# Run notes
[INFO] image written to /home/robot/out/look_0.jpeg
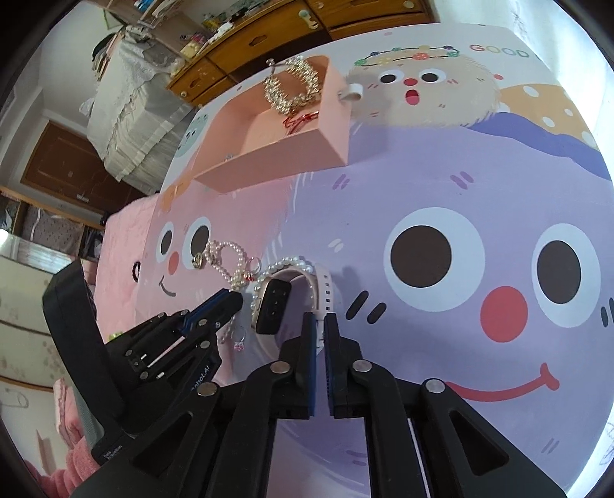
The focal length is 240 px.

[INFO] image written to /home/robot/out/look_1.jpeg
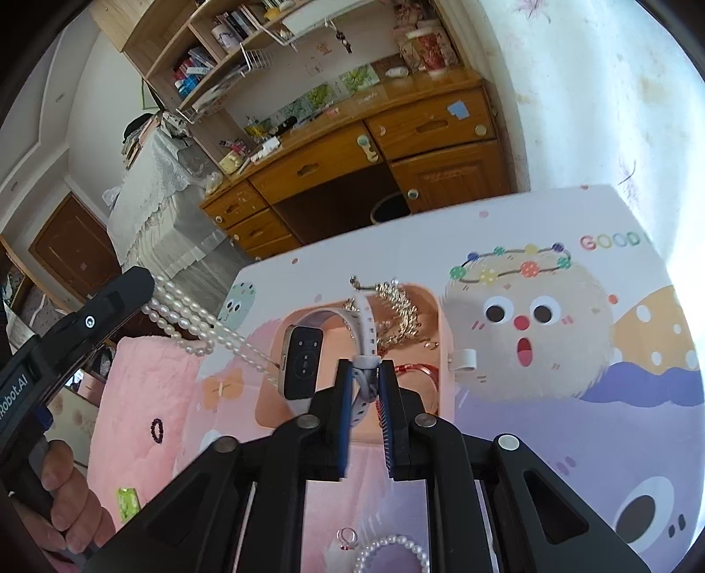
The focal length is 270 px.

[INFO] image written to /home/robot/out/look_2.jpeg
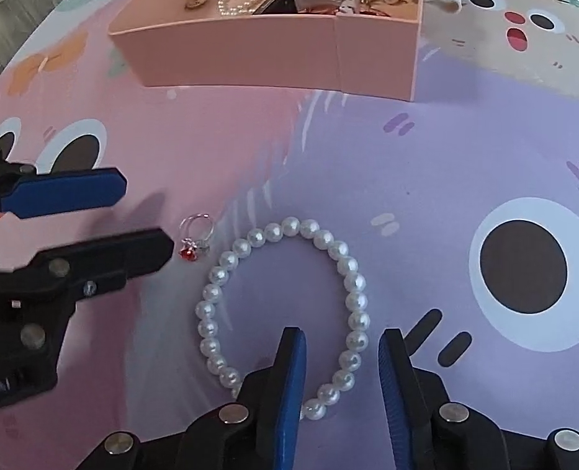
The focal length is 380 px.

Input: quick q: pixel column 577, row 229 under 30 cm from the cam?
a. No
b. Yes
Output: b.
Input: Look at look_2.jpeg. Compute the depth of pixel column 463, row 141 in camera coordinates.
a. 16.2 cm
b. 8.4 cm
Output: a.
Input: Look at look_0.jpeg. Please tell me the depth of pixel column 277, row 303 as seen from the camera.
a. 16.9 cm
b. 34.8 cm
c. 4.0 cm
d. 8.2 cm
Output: a.
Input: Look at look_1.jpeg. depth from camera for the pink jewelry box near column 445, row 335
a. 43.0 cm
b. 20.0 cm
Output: b.
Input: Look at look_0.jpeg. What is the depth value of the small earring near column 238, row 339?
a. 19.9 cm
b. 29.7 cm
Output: a.
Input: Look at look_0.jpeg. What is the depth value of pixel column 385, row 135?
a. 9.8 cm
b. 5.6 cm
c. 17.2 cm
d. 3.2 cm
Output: c.
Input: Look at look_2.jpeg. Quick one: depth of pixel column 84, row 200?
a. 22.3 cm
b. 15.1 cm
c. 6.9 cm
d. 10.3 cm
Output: b.
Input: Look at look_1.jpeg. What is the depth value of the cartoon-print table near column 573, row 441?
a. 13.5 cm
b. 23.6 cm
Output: a.
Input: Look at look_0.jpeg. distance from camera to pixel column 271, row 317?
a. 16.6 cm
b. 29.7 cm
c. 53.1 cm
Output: a.
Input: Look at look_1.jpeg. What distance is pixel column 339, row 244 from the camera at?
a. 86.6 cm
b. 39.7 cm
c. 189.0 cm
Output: b.
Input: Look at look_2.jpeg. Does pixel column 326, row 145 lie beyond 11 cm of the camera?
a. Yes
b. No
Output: a.
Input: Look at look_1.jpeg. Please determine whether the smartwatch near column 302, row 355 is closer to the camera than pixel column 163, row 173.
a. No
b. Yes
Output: b.
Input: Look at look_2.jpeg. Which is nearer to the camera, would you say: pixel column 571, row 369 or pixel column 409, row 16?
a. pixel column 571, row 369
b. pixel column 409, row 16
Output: a.
